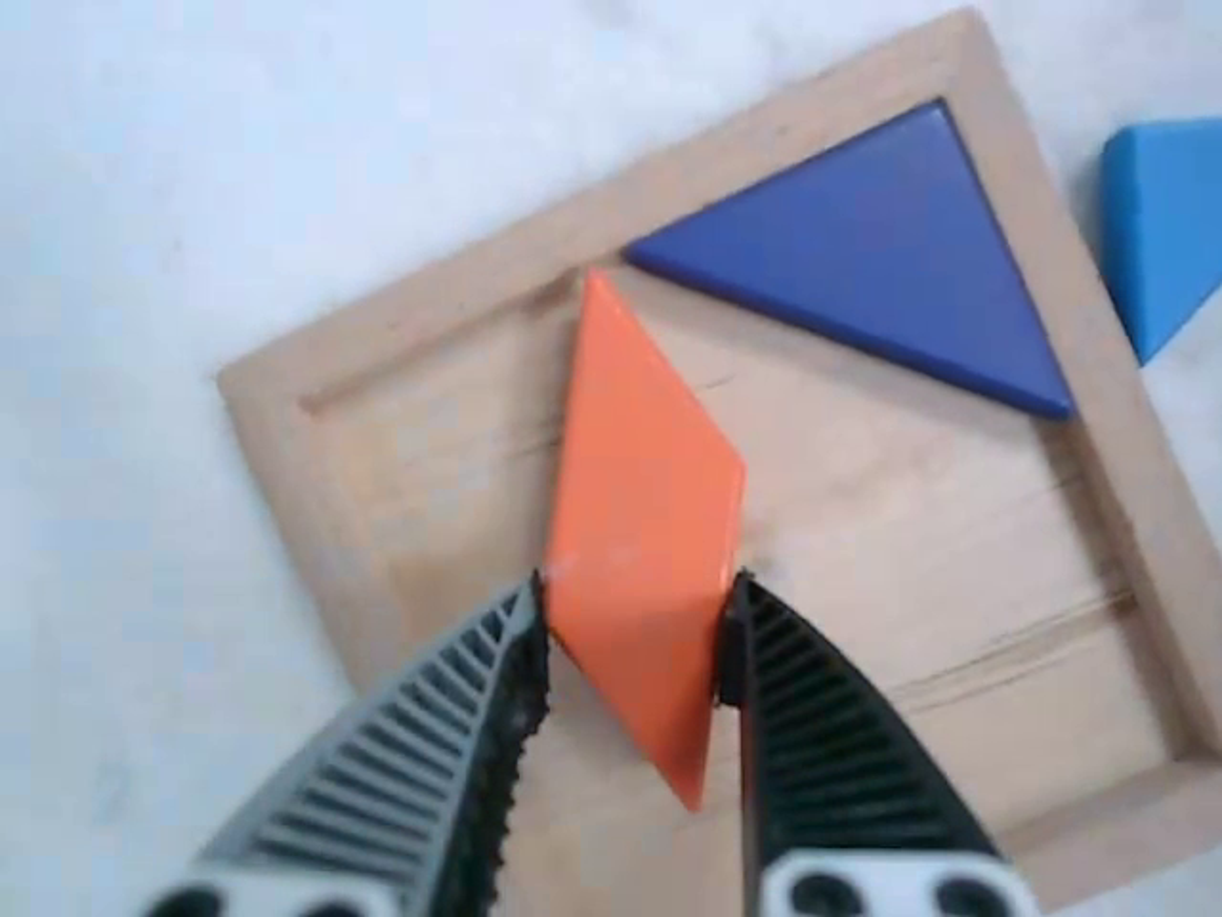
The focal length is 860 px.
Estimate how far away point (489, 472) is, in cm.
13.2
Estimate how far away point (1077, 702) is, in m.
0.128
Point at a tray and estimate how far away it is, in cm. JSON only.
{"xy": [329, 518], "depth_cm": 13.0}
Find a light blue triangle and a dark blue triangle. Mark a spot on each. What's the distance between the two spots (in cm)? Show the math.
Light blue triangle: at (1156, 218), depth ≈ 12.0 cm
Dark blue triangle: at (888, 251), depth ≈ 12.1 cm
Gap across the image ≈ 3.7 cm
Depth gap = 12.1 − 12.0 = 0.1 cm
Total distance = √(gap across the image² + depth gap²) = √(3.7² + 0.1²) = 3.7 cm
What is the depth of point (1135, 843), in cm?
12.3
